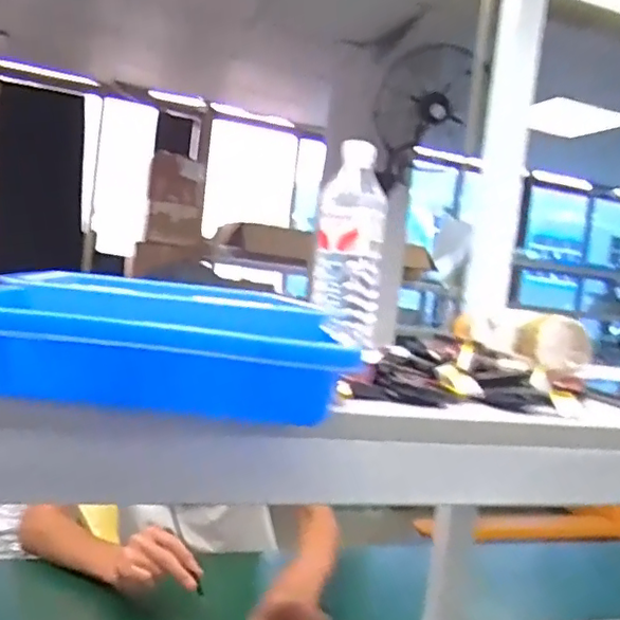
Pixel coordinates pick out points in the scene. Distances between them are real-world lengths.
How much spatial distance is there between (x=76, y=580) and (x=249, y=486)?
2.357ft

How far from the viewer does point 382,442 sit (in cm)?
37.1

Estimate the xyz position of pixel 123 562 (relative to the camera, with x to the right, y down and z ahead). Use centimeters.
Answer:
(-25.2, 34.0, 85.9)

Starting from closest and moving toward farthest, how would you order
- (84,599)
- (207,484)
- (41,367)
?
(41,367) < (207,484) < (84,599)

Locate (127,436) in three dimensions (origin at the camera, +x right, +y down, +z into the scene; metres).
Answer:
(-0.096, 0.066, 0.334)

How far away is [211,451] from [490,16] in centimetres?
77.8

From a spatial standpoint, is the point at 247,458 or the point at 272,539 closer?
the point at 247,458

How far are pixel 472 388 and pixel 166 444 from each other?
22.5 centimetres

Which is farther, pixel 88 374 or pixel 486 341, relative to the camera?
pixel 486 341

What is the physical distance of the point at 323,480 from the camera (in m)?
0.368

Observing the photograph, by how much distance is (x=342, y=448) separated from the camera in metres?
0.368

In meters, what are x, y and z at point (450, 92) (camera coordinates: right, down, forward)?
(0.494, -0.766, 2.244)

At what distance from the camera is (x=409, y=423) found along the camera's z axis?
0.371 m

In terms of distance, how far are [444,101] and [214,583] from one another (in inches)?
71.91

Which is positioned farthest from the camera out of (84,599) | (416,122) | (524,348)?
(416,122)

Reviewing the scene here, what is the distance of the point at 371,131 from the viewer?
2691 mm

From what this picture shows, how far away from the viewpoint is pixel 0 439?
12.29 inches

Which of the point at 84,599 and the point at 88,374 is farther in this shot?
the point at 84,599

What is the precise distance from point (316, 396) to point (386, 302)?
240.9 cm

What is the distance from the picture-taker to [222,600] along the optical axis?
104.6cm

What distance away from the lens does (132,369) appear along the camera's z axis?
30.2 cm

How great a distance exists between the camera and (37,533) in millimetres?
931

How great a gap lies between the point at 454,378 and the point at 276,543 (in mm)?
869
